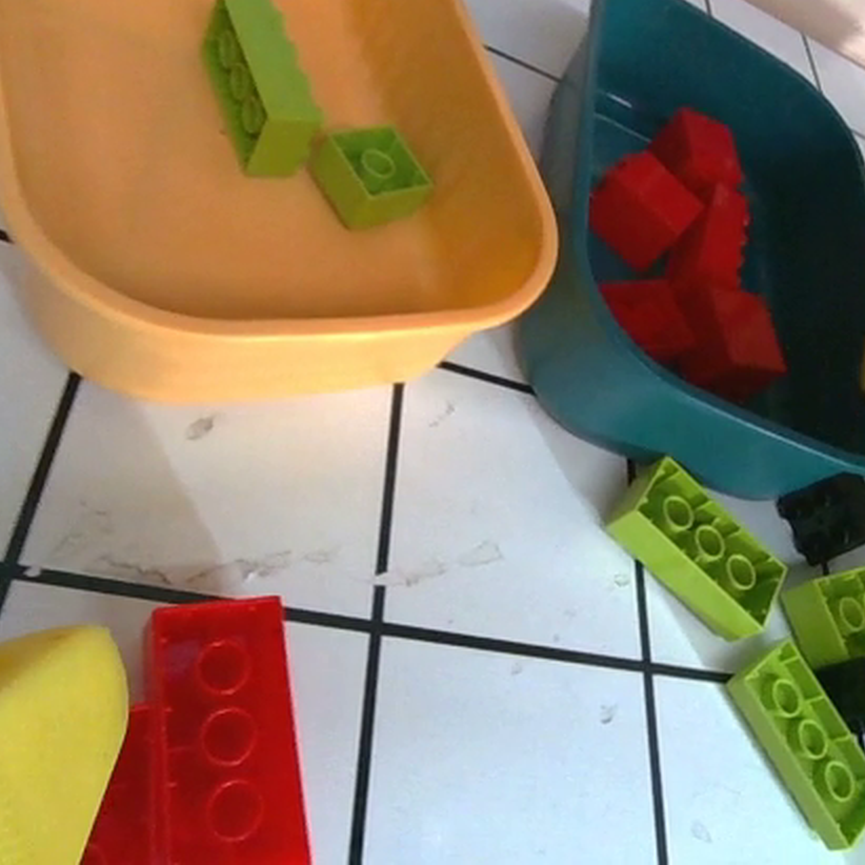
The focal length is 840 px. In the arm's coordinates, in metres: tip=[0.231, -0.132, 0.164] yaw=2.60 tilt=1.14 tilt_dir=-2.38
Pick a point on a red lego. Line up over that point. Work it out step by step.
Red lego: pixel (224, 735)
Spot straight below the gripper: (231, 803)
Gap right in the image ≈ -0.005 m
Gap up in the image ≈ 0.014 m
Image right, in the arm's axes = (cos(yaw), sin(yaw)) = (cos(2.60), sin(2.60)) = (-0.857, 0.516)
Image up, in the arm's axes = (-sin(yaw), cos(yaw)) = (-0.516, -0.857)
Move = gap right × image right + gap up × image up = -0.005 × (-0.857, 0.516) + 0.014 × (-0.516, -0.857) = (-0.003, -0.015) m
Target = tip + move = (0.231, -0.132) + (-0.003, -0.015) = (0.228, -0.147) m
Length of the move = √((-0.003)² + (-0.015)²) = 0.015 m
Lined up before moving (within 0.02 m)? 0.015 < 0.02, so yes
